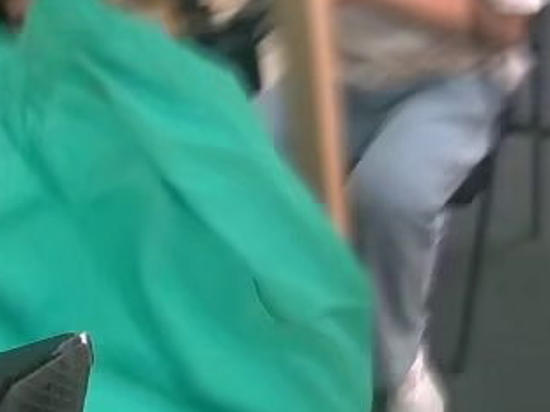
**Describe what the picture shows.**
A blurry view shows green cloth in the foreground, an upright wooden-looking post behind it, and a seated person in light blue jeans on the right.

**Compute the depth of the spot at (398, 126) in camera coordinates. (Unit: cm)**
107.8

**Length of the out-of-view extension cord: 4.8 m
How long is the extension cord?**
The extension cord is 4.8 m long.

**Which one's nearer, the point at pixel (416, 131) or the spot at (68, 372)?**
spot at (68, 372)

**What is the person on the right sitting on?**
A dark chair

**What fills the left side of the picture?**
It is a large piece of green fabric with soft folds.

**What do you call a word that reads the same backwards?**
A palindrome

